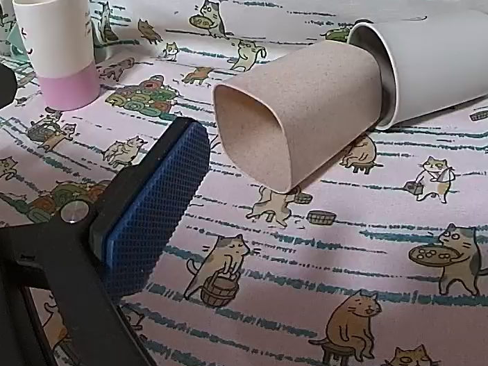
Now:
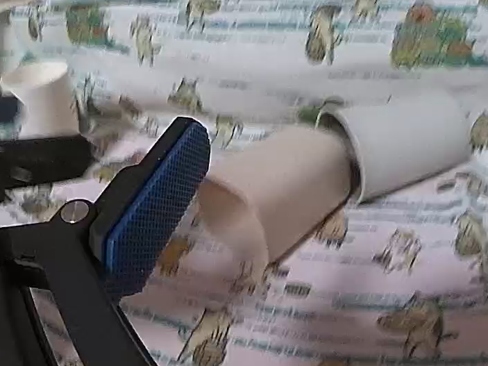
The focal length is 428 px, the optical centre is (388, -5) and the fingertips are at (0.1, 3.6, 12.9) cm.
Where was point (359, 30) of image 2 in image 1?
out of view
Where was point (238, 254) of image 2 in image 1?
[257, 180]
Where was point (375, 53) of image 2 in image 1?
out of view
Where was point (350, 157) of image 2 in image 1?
[382, 80]
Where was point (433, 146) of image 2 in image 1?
[470, 70]
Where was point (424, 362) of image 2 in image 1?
[461, 300]
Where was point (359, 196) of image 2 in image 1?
[390, 120]
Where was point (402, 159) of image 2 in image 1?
[438, 81]
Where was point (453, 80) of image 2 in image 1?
out of view
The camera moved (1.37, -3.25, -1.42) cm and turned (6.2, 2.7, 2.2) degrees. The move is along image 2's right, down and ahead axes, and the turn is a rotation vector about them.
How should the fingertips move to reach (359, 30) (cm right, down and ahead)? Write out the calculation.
Same point in image 1: out of view, so can't triangulate
Depth by eye: about 38.5 cm
Right of the camera = (x - centre x) * depth / focal length = (359 - 388) * 38.5 / 428 = -2.6 cm
Down from the camera = (y - centre y) * depth / focal length = (30 - (-5)) * 38.5 / 428 = 3.1 cm
Offset = (right, down, depth) - fingertips = (-2.6, 3.1, 38.5) - (0.1, 3.6, 12.9) = (-2.7, -0.5, 25.6) cm
Is that point where the fingertips would close? no
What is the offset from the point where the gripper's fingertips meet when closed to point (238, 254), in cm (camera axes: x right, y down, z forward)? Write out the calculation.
Same point in image 1: (257, 180)
Lens distortion: too large to triangulate
Depth by eye: about 24.7 cm
Right of the camera: about -10.6 cm
Down from the camera: about 18.3 cm
Offset = (right, down, depth) - fingertips = (-10.6, 18.3, 24.7) - (0.1, 3.6, 12.9) = (-10.7, 14.7, 11.8) cm
Is that point where the fingertips would close? no
